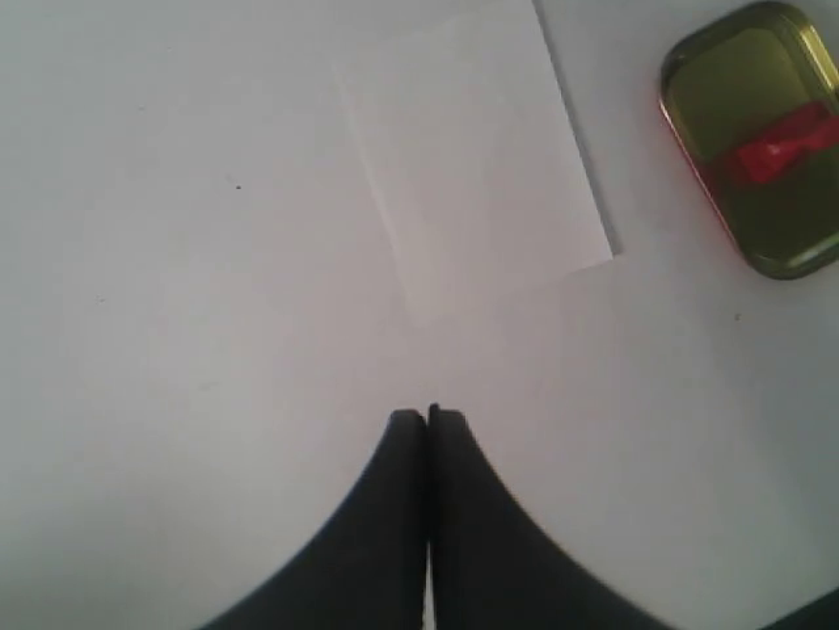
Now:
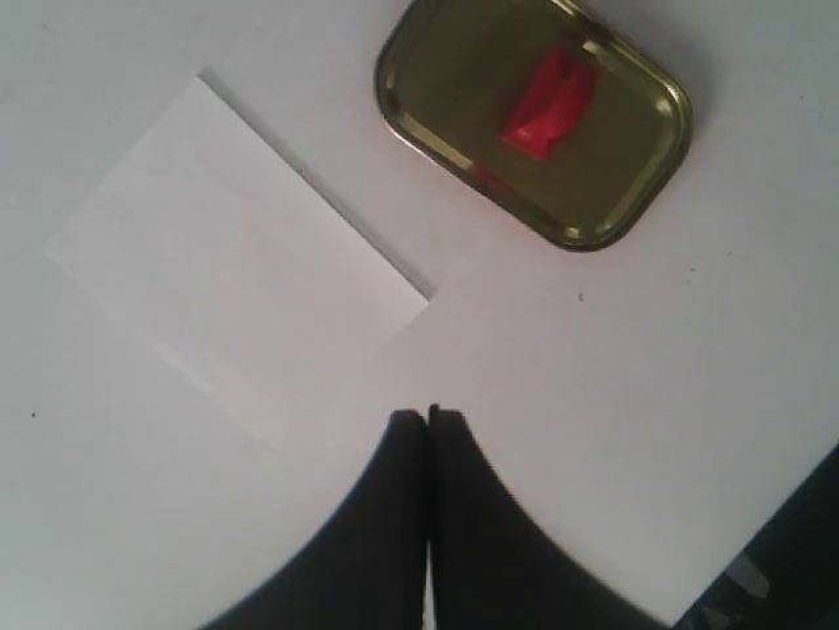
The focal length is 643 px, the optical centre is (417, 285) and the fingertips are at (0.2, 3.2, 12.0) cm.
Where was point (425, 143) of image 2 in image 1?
[677, 124]
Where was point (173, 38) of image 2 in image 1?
out of view
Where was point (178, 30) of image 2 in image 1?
out of view
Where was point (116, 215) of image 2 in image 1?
[399, 67]
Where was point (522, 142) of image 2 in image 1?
[766, 155]
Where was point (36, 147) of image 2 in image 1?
out of view
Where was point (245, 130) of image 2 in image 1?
[540, 50]
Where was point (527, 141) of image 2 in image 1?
[772, 155]
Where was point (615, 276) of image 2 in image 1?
[780, 311]
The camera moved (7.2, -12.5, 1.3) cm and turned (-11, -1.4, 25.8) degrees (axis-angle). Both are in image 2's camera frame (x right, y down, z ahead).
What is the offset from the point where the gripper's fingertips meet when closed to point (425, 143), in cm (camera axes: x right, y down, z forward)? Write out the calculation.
Same point in image 1: (677, 124)
Lens distortion: small
Without the rotation = (677, 124) rotated by (11, 1.4, -25.8) degrees = (584, -128)
Parallax in y = -128 - 143 = -271 px
Pixels from centre = -128 - 285 = -413 px
Depth = (focal length * move down - pixels from centre * move ahead) / parallax = (643 * (-12.5) - (-413) * 1.3) / (-271) = (-8037.5 - (-536.9)) / (-271) = -7500.6 / (-271) = 27.7 cm
Right of the camera = (x - centre x) * depth / focal length = (425 - 417) * 27.7 / 643 = 0.3 cm
Down from the camera = (y - centre y) * depth / focal length = (143 - 285) * 27.7 / 643 = -6.1 cm
Offset = (right, down, depth) - fingertips = (0.3, -6.1, 27.7) - (0.2, 3.2, 12.0) = (0.1, -9.3, 15.7) cm
Would closing now pinch that exact spot? no
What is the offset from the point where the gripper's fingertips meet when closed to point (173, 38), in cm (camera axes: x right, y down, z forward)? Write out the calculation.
Same point in image 1: out of view, so can't triangulate
Estimated depth: about 27.6 cm
Right of the camera: about -10.3 cm
Down from the camera: about -10.4 cm
Offset = (right, down, depth) - fingertips = (-10.3, -10.4, 27.6) - (0.2, 3.2, 12.0) = (-10.5, -13.6, 15.6) cm
Would closing now pinch that exact spot? no
